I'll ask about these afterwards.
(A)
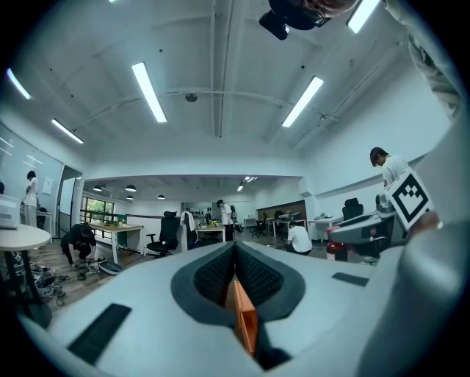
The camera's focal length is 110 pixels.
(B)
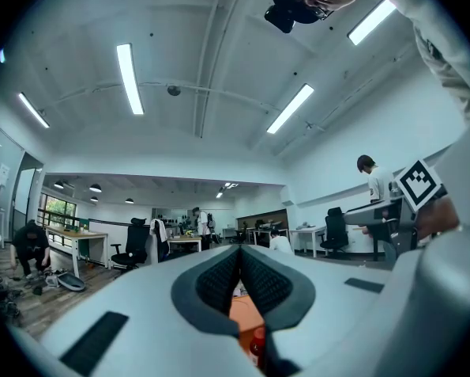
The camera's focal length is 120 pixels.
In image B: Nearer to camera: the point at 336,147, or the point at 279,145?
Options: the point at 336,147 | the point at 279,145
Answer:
the point at 336,147
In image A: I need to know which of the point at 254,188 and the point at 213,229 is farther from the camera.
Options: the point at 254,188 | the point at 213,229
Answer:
the point at 254,188
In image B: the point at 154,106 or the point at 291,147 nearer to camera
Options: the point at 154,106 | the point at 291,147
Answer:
the point at 154,106
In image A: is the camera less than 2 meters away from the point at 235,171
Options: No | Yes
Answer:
No
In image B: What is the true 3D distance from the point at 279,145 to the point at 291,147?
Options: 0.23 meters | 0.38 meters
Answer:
0.38 meters
